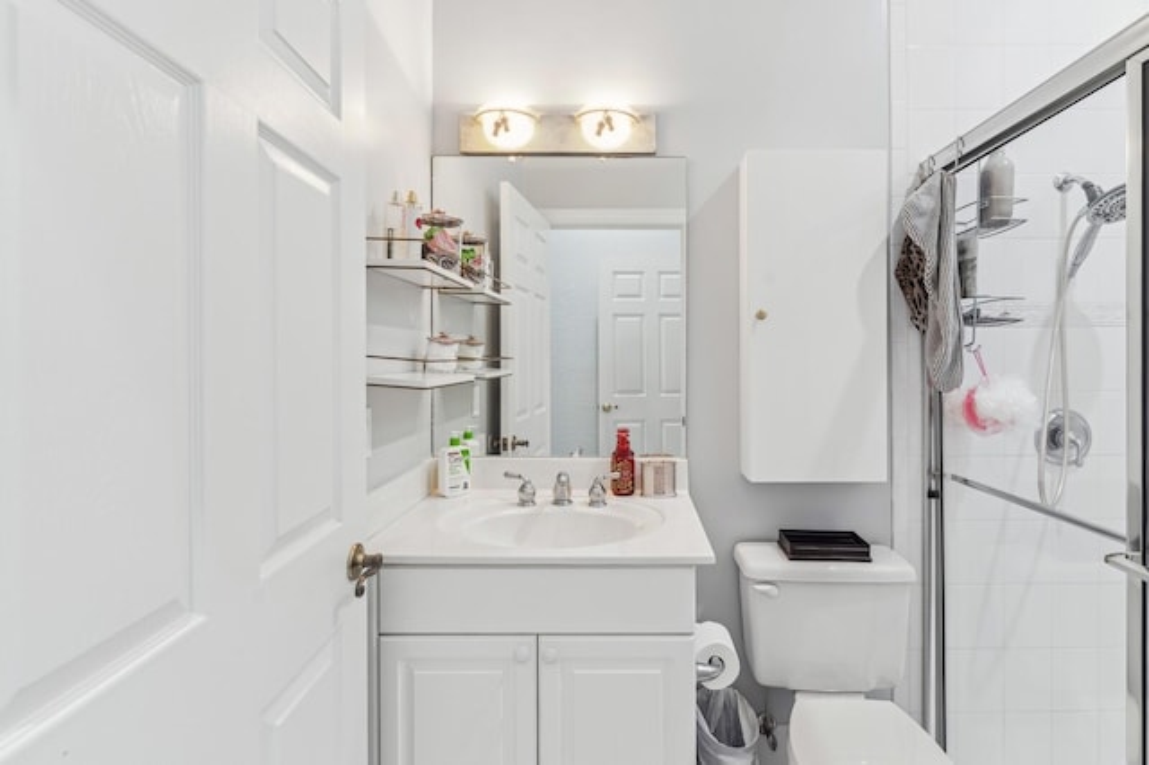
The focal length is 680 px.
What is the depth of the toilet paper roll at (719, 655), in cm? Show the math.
Edges: (713, 621), (719, 689)
Physical size ≈ 16.5 cm
Apparent size = √((719 - 713)² + (689 - 621)²) = 68 px
Depth = focal length × physical size / apparent size = 680 × 16.5 / 68 = 165.0 cm
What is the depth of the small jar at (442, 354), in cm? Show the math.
Edges: (443, 332), (443, 371)
Physical size ≈ 9.5 cm
Apparent size = 371 - 332 = 39 px
Depth = focal length × physical size / apparent size = 680 × 9.5 / 39 = 165.6 cm
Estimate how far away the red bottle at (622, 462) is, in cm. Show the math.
Edges: (623, 427), (622, 496)
Physical size ≈ 19.2 cm
Apparent size = √((623 - 622)² + (496 - 427)²) = 69 px
Depth = focal length × physical size / apparent size = 680 × 19.2 / 69 = 189.2 cm
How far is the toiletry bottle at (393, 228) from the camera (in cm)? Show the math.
Edges: (394, 191), (392, 258)
Physical size ≈ 15.7 cm
Apparent size = √((394 - 392)² + (258 - 191)²) = 67 px
Depth = focal length × physical size / apparent size = 680 × 15.7 / 67 = 159.3 cm
